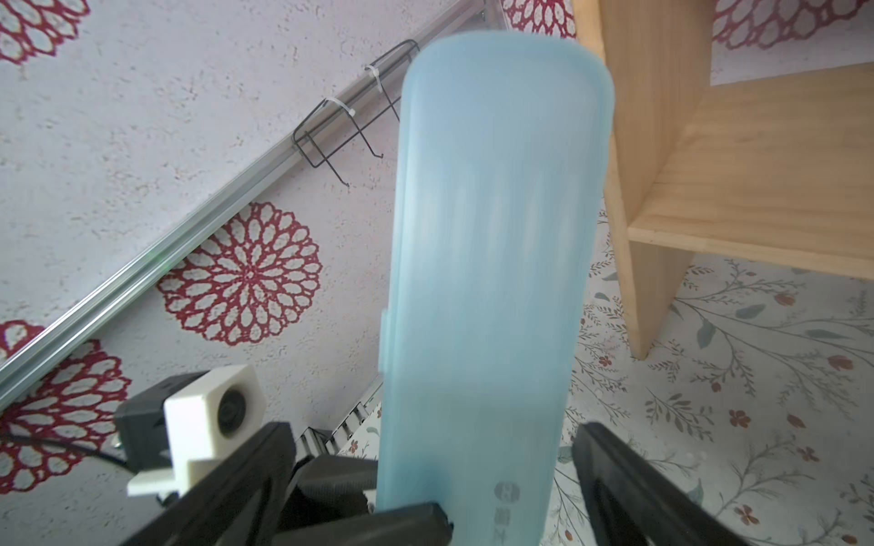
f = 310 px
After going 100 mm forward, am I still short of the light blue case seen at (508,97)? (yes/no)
no
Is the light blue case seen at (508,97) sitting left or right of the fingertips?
Right, that's it.
